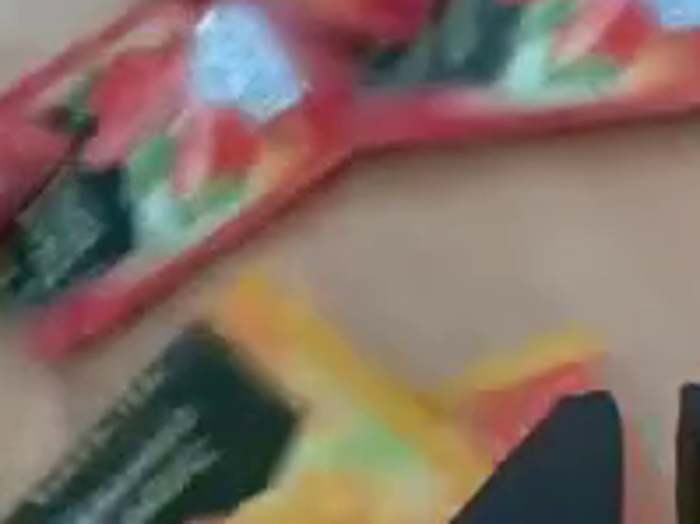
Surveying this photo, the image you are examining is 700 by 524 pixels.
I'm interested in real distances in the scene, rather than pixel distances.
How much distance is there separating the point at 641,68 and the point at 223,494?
97 millimetres

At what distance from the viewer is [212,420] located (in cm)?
16.5

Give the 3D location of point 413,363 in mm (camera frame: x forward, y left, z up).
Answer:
(181, -11, -16)

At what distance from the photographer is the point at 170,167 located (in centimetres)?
21.2

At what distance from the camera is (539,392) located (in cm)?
16.3

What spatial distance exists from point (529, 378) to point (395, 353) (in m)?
0.026

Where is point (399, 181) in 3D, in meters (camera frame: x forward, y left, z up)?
(0.200, -0.009, 0.014)

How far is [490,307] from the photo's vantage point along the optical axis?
182 mm

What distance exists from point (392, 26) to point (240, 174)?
0.125ft

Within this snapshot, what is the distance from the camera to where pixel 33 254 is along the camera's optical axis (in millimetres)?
213

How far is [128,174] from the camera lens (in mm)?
214

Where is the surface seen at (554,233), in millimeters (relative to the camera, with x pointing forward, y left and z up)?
(185, -34, 5)

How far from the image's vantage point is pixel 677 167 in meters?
0.183

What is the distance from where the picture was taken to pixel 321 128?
0.670 feet

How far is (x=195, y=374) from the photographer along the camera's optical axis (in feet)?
0.559
